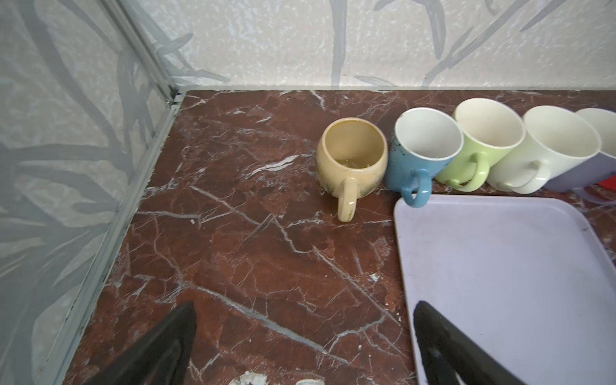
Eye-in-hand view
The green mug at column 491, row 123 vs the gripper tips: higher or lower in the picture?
Higher.
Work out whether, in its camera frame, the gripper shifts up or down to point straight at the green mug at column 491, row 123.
Up.
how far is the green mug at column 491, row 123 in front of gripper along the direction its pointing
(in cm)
Around 24.5 cm.
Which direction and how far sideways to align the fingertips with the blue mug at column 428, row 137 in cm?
17.5 cm to the right.
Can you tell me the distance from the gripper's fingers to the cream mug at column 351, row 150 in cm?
Around 28.4 cm.
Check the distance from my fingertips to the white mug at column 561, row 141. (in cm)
Around 41.8 cm.
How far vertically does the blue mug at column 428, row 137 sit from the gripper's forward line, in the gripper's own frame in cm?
1.6 cm up.
